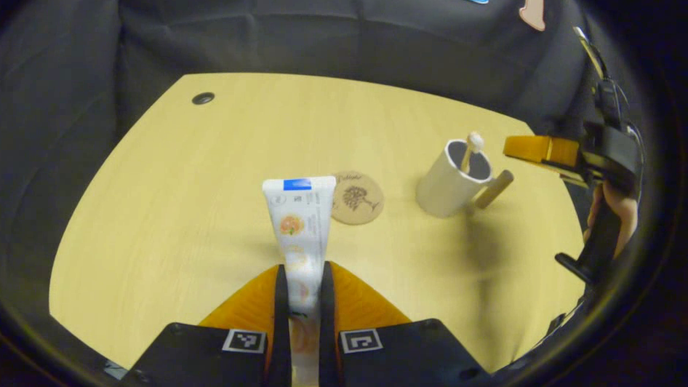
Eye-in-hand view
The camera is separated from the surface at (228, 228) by 11.4 inches.
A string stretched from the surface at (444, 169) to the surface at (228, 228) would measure 12.3 inches.
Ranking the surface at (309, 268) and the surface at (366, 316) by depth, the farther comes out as the surface at (309, 268).
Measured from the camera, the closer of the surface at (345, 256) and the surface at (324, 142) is the surface at (345, 256).
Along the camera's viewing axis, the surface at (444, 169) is 11.9 inches out.
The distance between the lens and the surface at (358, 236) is 12.6 inches.
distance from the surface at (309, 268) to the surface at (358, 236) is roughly 8.0 inches
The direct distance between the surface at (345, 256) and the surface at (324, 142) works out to 9.3 inches.
